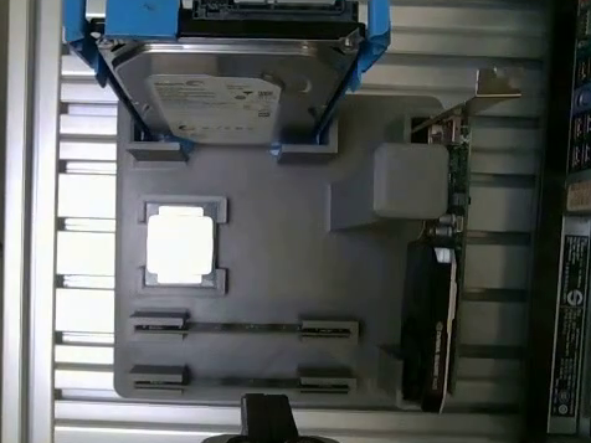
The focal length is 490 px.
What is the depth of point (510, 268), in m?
0.33
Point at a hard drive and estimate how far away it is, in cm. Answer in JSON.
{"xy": [229, 99], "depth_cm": 23.1}
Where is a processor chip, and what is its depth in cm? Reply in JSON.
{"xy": [180, 242], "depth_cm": 31.5}
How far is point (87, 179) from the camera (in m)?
0.34
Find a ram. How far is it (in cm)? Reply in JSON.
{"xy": [243, 326], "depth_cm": 32.8}
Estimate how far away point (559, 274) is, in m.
0.31
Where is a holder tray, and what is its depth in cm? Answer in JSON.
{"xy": [253, 273], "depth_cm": 32.7}
